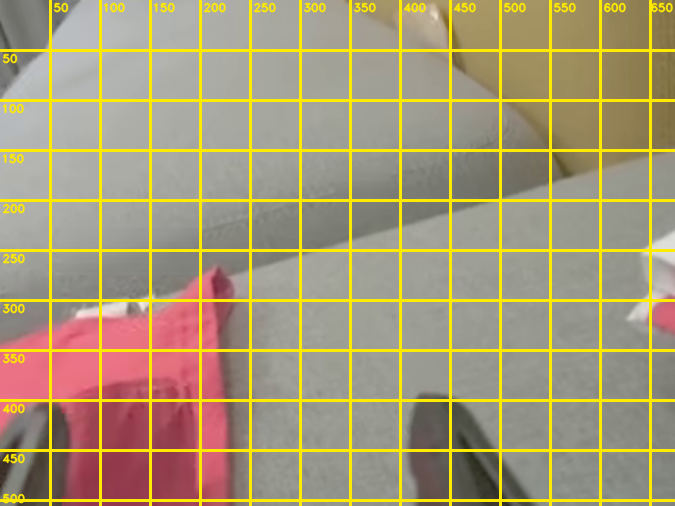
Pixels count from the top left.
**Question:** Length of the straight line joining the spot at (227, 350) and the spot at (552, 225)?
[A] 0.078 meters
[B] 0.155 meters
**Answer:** B

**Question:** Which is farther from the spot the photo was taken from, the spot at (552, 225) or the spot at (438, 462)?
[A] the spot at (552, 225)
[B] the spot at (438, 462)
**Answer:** A

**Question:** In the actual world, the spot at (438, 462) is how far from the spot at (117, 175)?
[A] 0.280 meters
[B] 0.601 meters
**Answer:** B

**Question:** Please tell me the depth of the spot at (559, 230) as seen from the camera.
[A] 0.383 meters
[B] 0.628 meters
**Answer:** A

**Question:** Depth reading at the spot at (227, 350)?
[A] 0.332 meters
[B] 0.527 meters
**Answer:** A

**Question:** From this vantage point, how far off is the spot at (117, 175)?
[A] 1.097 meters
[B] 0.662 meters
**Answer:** B

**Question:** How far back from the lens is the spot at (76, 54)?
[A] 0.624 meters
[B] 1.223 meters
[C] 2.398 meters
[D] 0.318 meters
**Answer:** B

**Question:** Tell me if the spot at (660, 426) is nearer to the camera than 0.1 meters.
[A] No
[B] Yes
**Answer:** A

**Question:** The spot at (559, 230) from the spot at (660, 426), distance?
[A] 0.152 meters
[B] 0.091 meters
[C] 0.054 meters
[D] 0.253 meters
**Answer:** A

